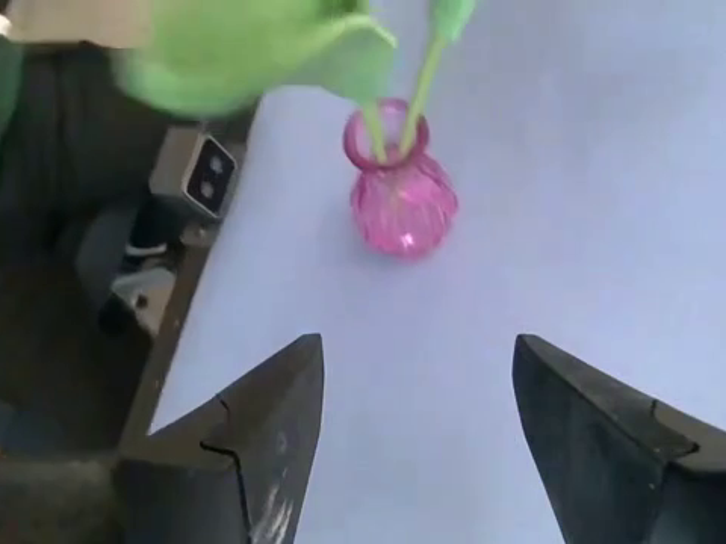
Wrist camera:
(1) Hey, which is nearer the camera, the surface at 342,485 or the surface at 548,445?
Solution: The surface at 548,445 is closer to the camera.
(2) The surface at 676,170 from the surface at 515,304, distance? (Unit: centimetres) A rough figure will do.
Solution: Somewhere around 13 centimetres.
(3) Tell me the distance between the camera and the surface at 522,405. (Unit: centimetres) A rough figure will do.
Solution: I'd say 10 centimetres.
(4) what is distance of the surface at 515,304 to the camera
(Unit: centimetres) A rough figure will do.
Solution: Estimated at 29 centimetres.
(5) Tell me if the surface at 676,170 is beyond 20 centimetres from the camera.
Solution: yes
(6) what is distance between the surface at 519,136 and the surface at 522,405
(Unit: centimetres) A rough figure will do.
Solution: 26 centimetres or so.
